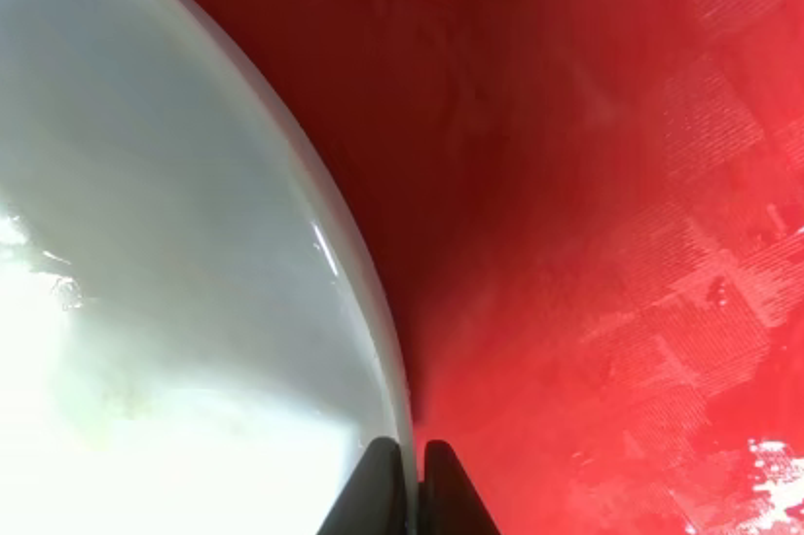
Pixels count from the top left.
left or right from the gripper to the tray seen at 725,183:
right
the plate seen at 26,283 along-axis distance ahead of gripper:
3.1 cm
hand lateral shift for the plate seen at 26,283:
left: 7.1 cm
